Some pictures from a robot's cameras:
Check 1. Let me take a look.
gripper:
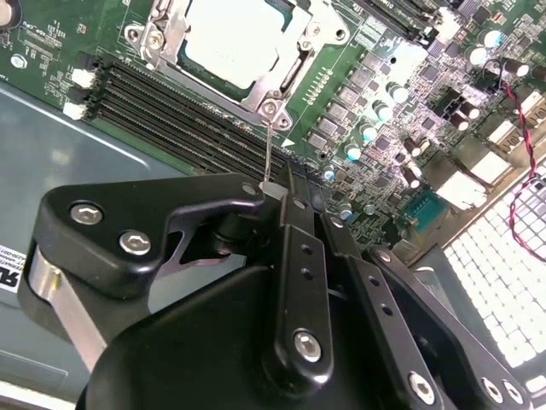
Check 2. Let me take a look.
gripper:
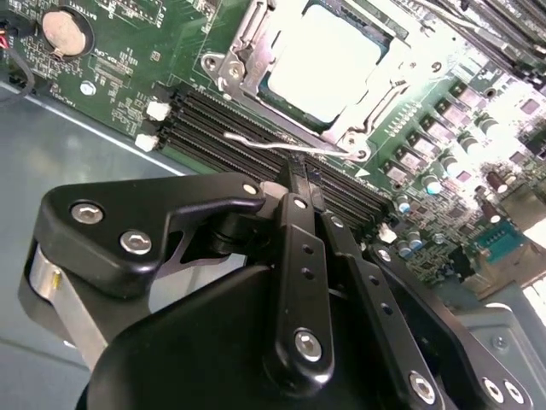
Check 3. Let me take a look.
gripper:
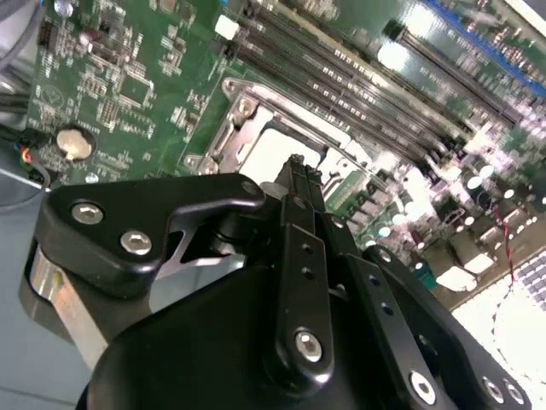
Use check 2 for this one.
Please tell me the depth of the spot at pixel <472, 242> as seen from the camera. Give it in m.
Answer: 0.222
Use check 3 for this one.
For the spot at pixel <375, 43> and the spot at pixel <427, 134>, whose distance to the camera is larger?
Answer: spot at pixel <427, 134>
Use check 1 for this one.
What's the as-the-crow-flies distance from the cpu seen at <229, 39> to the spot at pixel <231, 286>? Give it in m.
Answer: 0.139
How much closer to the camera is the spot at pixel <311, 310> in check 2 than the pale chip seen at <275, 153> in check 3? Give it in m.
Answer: 0.130
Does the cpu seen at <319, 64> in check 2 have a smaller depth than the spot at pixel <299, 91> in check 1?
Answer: yes
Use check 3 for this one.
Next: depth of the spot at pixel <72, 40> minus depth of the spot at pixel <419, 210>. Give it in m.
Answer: -0.062
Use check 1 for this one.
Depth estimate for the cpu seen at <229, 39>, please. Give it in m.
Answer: 0.171
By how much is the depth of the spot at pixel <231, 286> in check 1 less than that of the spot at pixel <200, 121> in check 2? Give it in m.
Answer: 0.106
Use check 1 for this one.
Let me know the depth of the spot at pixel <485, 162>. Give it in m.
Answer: 0.180
